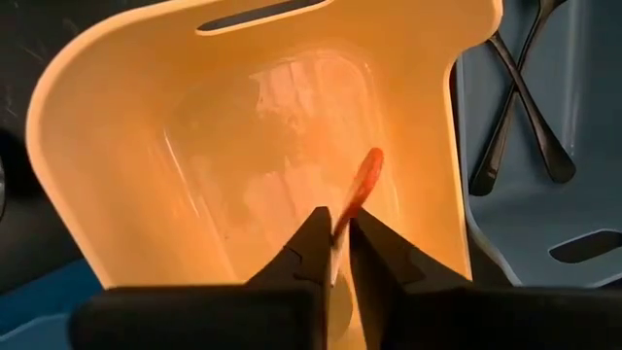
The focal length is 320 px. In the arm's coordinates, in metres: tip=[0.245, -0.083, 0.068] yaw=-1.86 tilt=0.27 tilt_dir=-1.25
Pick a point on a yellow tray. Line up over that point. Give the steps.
Yellow tray: at (117, 136)
Spot straight below the gripper: (301, 182)
Error right in the picture ≈ -0.075 m
Error up in the picture ≈ 0.031 m
Picture right, in the arm's axes = (cos(yaw), sin(yaw)) = (cos(-1.86), sin(-1.86)) = (-0.285, -0.958)
Picture up, in the arm's axes = (-sin(yaw), cos(yaw)) = (0.958, -0.285)
Move = error right × picture right + error up × picture up = -0.075 × (-0.285, -0.958) + 0.031 × (0.958, -0.285) = (0.051, 0.063) m
Goal = tip + move = (0.245, -0.083) + (0.051, 0.063) = (0.296, -0.020) m
Length of the move = √(0.051² + 0.063²) = 0.081 m
Lined up before moving (within 0.02 m)? 0.081 ≥ 0.02, so no
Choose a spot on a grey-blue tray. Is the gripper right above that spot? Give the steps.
Grey-blue tray: at (573, 146)
Spot straight below the gripper: (301, 182)
Error right in the picture ≈ 0.190 m
Error up in the picture ≈ 0.016 m
Picture right, in the arm's axes = (cos(yaw), sin(yaw)) = (cos(-1.86), sin(-1.86)) = (-0.285, -0.958)
Picture up, in the arm's axes = (-sin(yaw), cos(yaw)) = (0.958, -0.285)
Move = error right × picture right + error up × picture up = 0.190 × (-0.285, -0.958) + 0.016 × (0.958, -0.285) = (-0.039, -0.187) m
Goal = tip + move = (0.245, -0.083) + (-0.039, -0.187) = (0.206, -0.270) m
Length of the move = √((-0.039)² + (-0.187)²) = 0.191 m
Lined up (within 0.02 m)? 0.191 ≥ 0.02, so no
